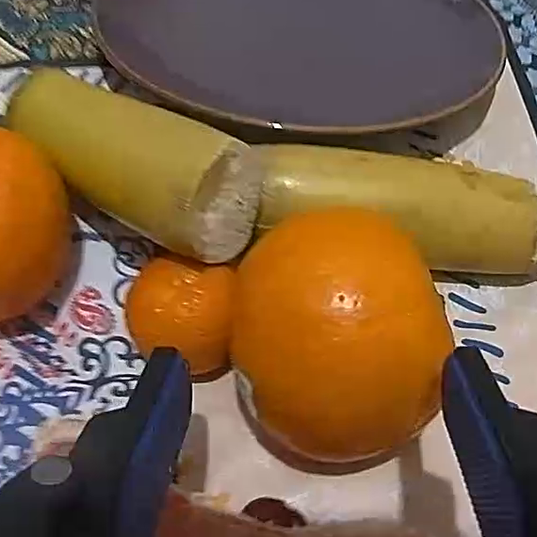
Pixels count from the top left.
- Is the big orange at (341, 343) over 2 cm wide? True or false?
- True
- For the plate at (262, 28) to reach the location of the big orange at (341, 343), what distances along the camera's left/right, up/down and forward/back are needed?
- 3 cm right / 12 cm down / 14 cm back
